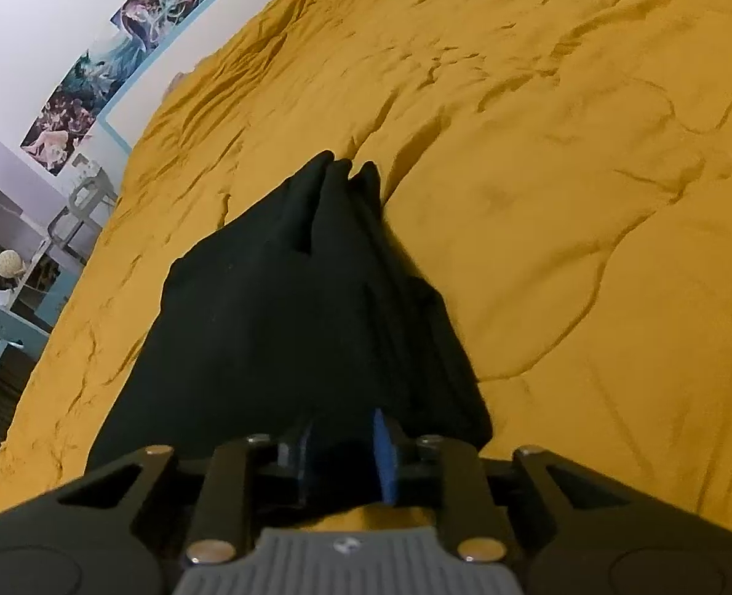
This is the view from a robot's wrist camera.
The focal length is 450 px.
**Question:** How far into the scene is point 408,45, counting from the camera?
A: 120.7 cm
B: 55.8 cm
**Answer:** B

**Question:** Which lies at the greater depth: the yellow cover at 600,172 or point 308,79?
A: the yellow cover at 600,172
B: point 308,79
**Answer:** B

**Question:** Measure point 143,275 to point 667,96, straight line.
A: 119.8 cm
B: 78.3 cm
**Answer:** B

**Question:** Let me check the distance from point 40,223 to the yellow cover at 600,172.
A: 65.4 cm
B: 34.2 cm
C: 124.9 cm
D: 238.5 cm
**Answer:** D

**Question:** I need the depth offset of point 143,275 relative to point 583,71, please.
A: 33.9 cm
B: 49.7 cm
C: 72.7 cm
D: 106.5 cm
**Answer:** B

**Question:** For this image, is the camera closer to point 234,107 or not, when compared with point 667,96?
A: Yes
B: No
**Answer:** B

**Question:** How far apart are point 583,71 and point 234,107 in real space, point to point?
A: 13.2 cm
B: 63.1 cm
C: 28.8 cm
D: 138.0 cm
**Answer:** D

